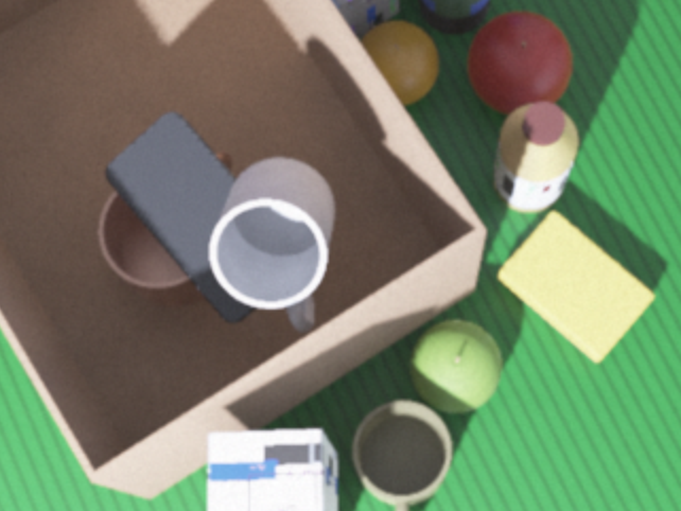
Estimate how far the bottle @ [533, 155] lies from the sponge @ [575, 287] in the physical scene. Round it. approximately 13cm
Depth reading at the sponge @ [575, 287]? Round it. approximately 118cm
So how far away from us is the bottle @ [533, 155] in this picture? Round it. approximately 110cm
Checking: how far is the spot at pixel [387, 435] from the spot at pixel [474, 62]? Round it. approximately 30cm
